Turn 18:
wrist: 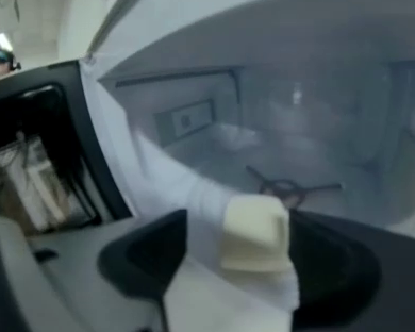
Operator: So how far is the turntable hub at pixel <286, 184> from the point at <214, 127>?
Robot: 7.0 inches
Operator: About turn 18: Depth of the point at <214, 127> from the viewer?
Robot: 12.6 inches
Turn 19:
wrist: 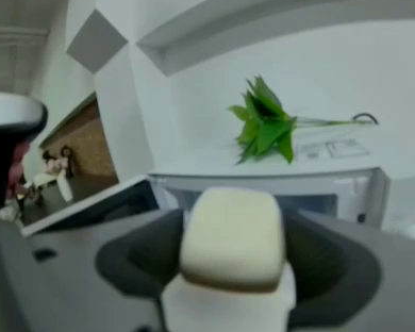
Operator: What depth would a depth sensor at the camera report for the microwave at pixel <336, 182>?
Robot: 5.4 inches
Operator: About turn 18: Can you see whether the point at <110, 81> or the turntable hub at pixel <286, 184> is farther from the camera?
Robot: The turntable hub at pixel <286, 184>
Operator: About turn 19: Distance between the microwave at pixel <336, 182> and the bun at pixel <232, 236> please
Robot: 5.3 inches
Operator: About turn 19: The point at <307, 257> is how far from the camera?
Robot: 2.6 inches
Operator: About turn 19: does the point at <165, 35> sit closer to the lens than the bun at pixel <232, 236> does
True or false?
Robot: False
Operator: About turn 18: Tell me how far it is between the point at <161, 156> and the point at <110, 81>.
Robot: 5.0 inches
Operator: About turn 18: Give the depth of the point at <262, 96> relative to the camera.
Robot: 11.5 inches
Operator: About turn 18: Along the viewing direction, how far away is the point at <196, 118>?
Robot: 11.1 inches
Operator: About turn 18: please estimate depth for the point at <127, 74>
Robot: 5.7 inches
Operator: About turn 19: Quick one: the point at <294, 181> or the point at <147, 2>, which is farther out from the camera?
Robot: The point at <147, 2>
